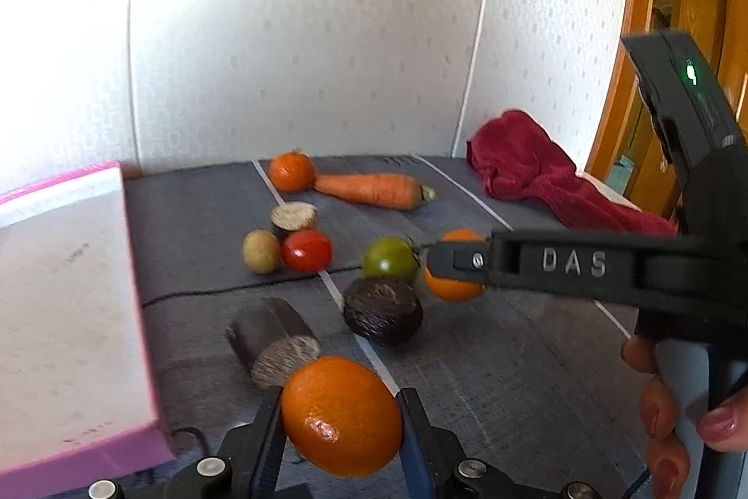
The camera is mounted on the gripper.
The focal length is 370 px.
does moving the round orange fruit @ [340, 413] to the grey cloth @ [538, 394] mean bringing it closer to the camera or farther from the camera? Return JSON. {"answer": "farther"}
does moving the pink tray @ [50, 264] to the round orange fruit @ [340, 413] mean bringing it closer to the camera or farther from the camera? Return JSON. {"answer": "closer"}
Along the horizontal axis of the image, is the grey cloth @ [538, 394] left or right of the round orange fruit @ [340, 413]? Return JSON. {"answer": "right"}
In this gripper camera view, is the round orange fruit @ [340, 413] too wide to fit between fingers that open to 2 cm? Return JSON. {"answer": true}
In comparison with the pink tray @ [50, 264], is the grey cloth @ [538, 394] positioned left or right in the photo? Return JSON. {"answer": "right"}
